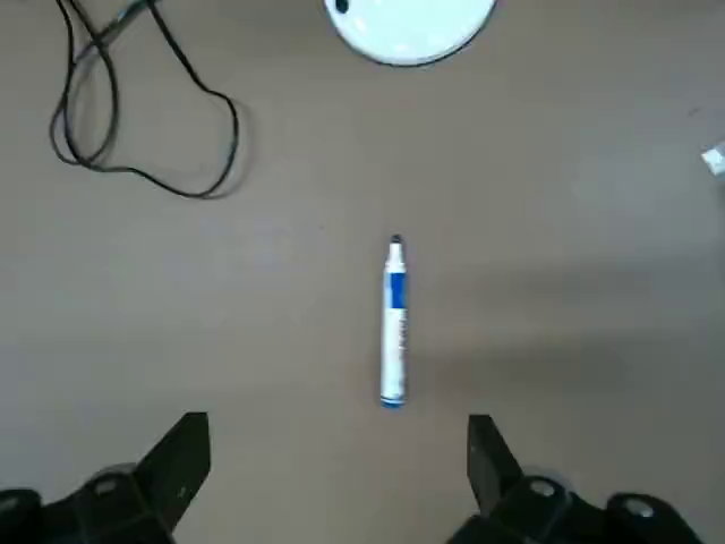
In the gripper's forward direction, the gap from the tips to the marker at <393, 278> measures 197 mm.
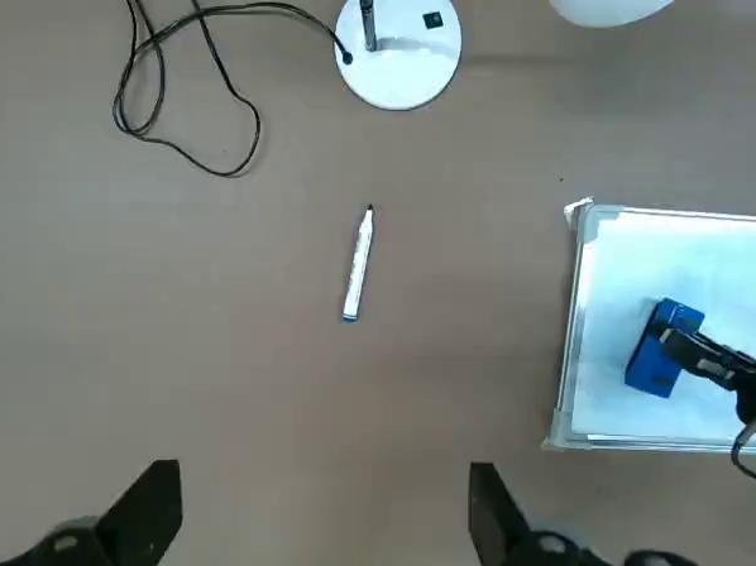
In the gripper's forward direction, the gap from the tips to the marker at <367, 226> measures 422 mm.
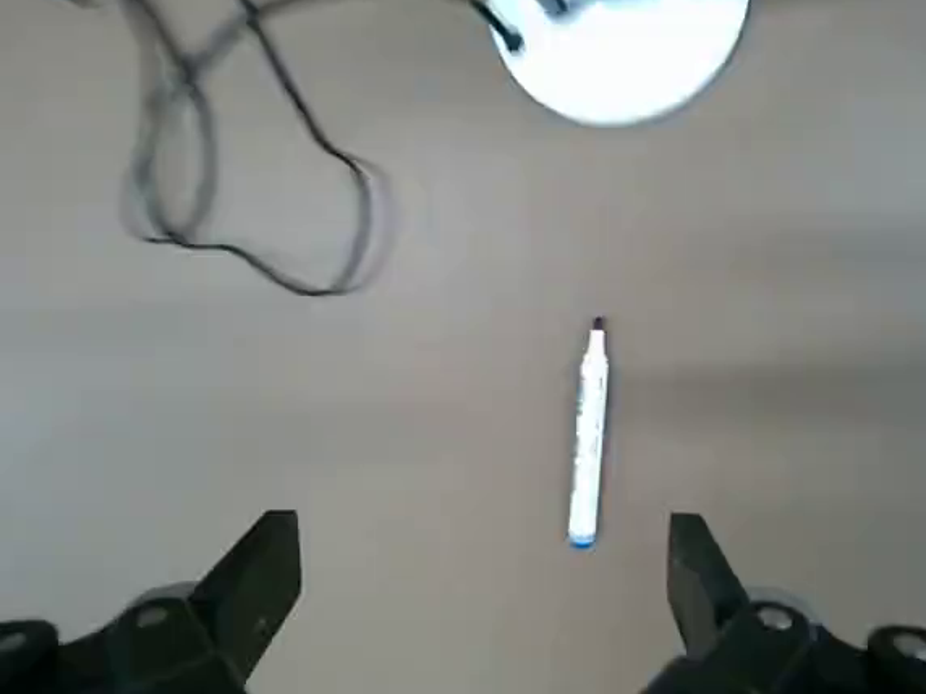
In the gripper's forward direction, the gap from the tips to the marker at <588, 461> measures 206 mm.
